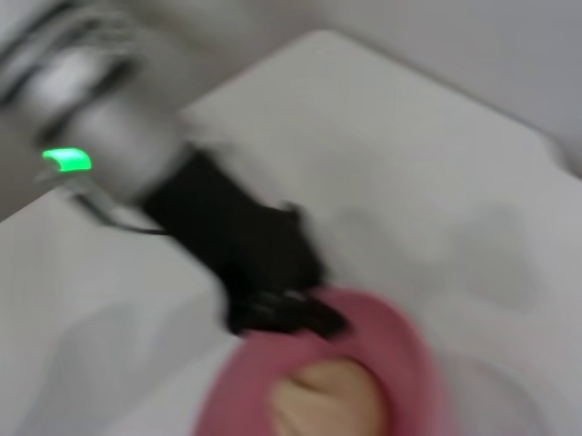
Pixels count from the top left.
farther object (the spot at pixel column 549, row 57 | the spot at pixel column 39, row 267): spot at pixel column 39, row 267
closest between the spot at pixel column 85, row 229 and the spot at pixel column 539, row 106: spot at pixel column 539, row 106
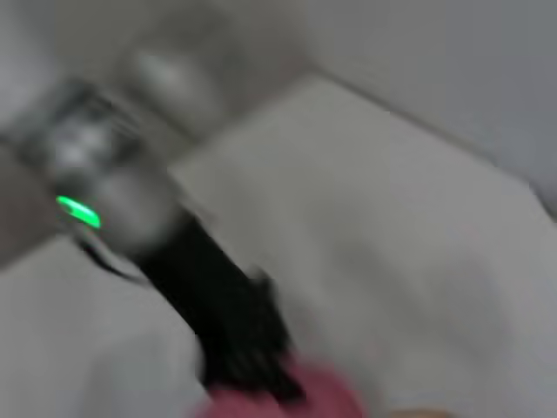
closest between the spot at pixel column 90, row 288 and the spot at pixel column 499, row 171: spot at pixel column 499, row 171
